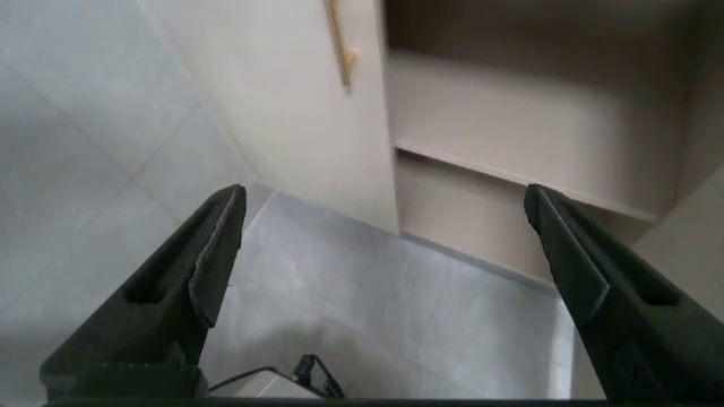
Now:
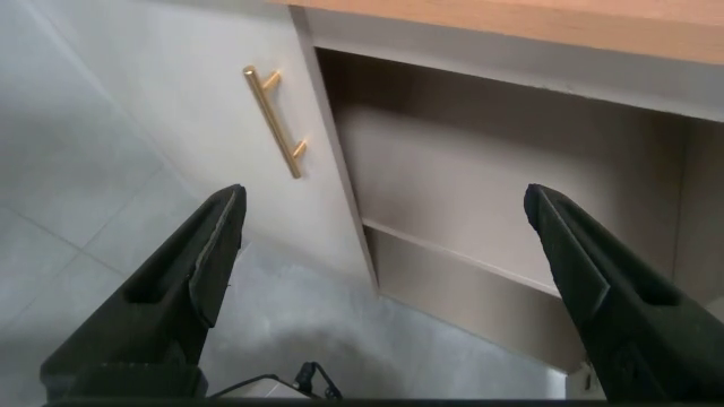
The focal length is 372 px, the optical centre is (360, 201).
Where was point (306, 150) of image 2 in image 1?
[355, 59]
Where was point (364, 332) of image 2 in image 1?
[385, 271]
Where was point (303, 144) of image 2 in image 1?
[354, 52]
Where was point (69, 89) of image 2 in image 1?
[129, 18]
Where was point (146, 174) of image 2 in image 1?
[188, 111]
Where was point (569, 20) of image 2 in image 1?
out of view
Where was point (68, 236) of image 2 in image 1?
[121, 162]
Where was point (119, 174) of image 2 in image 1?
[166, 107]
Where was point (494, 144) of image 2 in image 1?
[516, 78]
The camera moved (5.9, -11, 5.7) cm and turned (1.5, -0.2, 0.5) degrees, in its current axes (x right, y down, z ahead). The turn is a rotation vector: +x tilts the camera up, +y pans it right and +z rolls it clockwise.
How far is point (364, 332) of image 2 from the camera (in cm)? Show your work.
Match in image 1: (385, 271)
Lens distortion: small
Corrected for the turn = (385, 271) rotated by (-1.5, 0.2, -0.5) degrees = (387, 281)
Parallax in y = 281 − 332 = -51 px
Pixels from centre = 281 − 201 = 80 px
Depth = (focal length × move down − pixels from centre × move ahead) ÷ parallax = (372 × (-11) − 80 × 5.7) ÷ (-51) = (-4092 − 456) ÷ (-51) = -4548 ÷ (-51) = 89.2 cm
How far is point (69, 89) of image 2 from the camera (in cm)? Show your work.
Match in image 1: (129, 18)
Lens distortion: small
Corrected for the turn = (129, 18) rotated by (-1.5, 0.2, -0.5) degrees = (132, 32)
Parallax in x = 132 − 69 = 63 px
Pixels from centre = 132 − 360 = -228 px
Depth = (focal length × move right − pixels from centre × move ahead) ÷ parallax = (372 × 5.9 − (-228) × 5.7) ÷ 63 = (2194.8 − (-1299.6)) ÷ 63 = 3494.4 ÷ 63 = 55.5 cm
